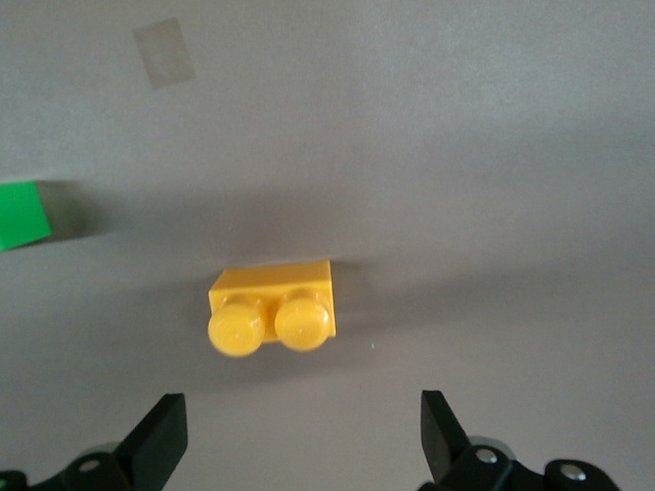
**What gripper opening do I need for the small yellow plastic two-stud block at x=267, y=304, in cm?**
5.9 cm

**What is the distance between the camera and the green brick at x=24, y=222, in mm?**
203 mm

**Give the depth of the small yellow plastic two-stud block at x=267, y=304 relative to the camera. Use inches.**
7.9 in

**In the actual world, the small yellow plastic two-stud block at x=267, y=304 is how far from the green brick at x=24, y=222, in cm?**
13.3 cm

